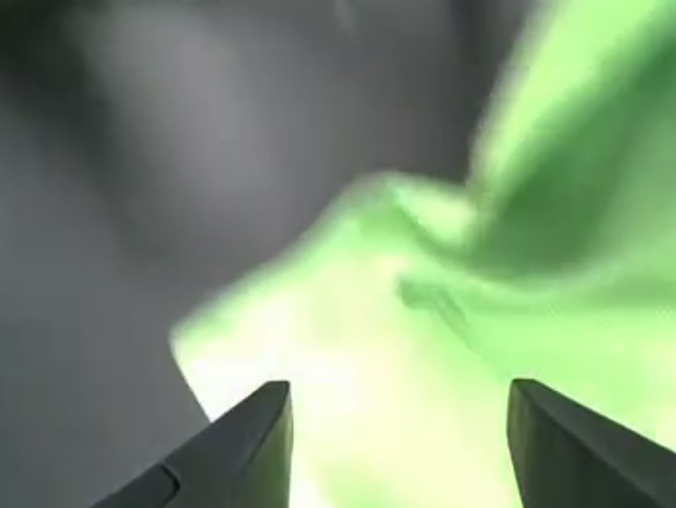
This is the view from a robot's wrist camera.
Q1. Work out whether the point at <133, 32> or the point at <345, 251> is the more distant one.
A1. point at <133, 32>

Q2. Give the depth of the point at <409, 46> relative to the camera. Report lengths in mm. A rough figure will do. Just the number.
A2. 370

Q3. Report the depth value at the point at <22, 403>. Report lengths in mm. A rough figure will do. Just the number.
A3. 288

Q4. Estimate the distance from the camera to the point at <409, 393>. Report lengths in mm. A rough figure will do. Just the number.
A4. 249

